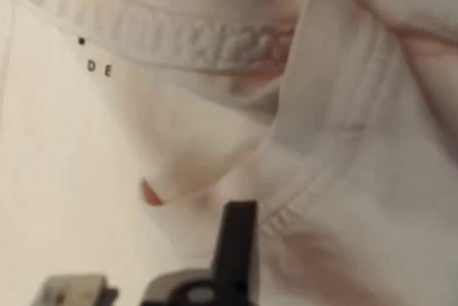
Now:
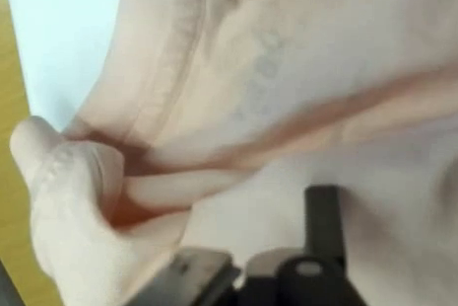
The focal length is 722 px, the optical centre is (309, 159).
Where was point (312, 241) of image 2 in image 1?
on the gripper
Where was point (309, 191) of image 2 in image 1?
moved
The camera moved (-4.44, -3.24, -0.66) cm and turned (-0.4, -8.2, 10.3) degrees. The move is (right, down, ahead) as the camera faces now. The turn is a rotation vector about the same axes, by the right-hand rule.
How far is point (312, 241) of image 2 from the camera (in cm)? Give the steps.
Match in image 1: it moves with the camera, so can't triangulate
Estimated depth ≈ 13.9 cm
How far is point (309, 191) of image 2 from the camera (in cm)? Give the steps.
Match in image 1: it moved, so can't triangulate
Estimated depth ≈ 16.2 cm
